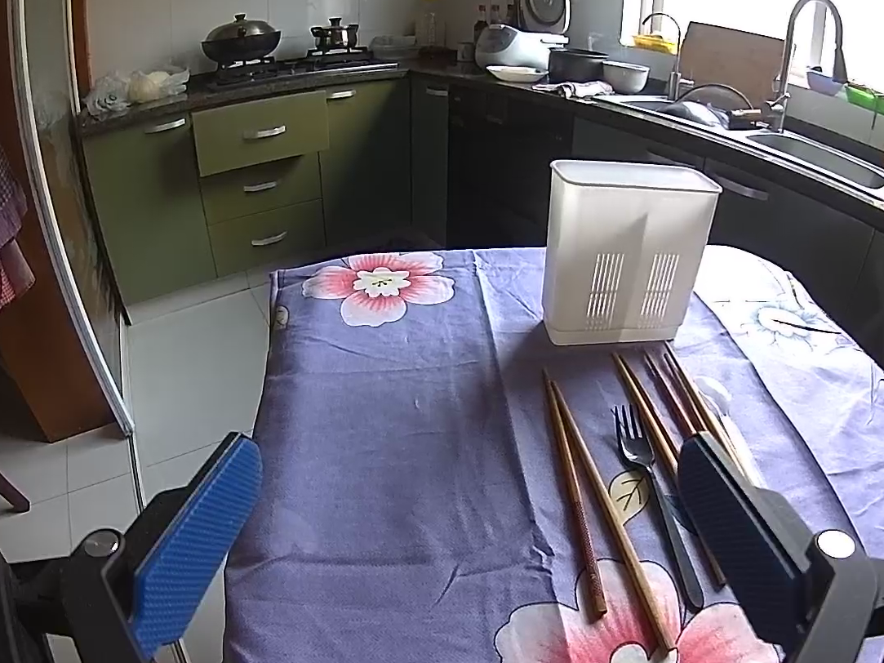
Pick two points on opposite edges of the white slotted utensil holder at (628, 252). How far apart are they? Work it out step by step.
Real size ≈ 17.1 cm
Edge pixels: (623, 345), (636, 162)
Apparent size = sqrt((636 - 623)^2 + (345 - 162)^2) = 183 px
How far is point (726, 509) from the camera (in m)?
0.082
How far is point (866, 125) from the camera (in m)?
1.013
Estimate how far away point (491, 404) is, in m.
0.389
